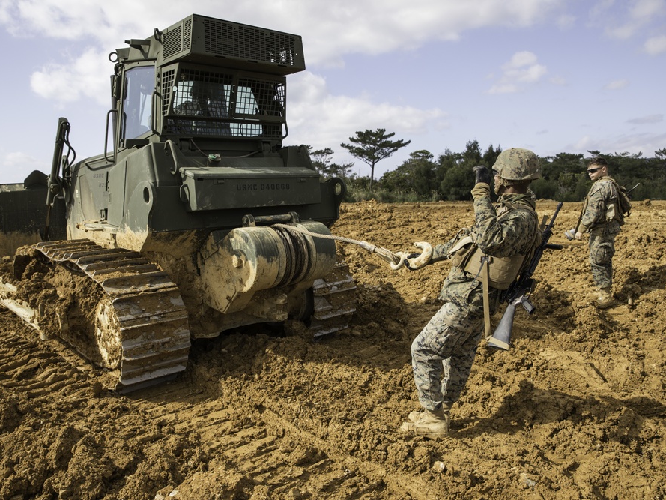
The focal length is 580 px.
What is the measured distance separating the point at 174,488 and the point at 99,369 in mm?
2107

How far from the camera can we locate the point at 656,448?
12.4 ft

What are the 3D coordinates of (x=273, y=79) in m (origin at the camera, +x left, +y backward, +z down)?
(0.60, -5.86, -1.73)

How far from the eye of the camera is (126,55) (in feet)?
19.0

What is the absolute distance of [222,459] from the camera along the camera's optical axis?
362 centimetres

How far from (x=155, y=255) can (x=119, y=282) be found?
522 mm

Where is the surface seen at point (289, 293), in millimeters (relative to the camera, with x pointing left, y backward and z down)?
(393, -5222, 392)

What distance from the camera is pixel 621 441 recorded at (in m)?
3.88

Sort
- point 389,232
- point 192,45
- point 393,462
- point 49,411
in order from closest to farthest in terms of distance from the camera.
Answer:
point 393,462 → point 49,411 → point 192,45 → point 389,232

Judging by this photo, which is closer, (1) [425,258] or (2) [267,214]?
(1) [425,258]

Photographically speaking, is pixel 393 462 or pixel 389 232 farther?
pixel 389 232

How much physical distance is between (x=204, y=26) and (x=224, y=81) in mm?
610

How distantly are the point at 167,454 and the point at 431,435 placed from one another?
171cm

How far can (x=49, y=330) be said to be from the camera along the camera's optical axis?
528 cm

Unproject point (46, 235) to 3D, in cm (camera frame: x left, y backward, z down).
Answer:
(371, -739, -19)

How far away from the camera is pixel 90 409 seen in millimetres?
4349

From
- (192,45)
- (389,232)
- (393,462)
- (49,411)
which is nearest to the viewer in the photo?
(393,462)

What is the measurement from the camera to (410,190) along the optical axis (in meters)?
27.4

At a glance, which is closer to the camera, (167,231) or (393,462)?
(393,462)

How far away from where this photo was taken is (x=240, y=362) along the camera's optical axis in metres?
5.04

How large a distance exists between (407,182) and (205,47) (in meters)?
23.5

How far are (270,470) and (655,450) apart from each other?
243 centimetres

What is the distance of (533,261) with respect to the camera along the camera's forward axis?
395 cm
